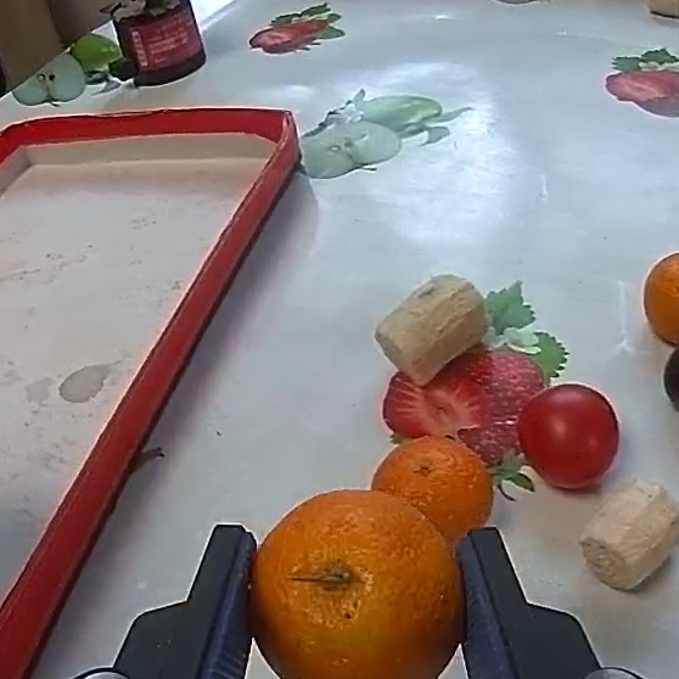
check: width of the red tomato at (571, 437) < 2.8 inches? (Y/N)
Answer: Y
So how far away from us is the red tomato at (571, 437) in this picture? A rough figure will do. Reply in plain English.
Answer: The camera is 9 inches from the red tomato at (571, 437).
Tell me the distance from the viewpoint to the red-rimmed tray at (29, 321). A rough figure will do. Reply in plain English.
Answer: Depth: 13 inches.
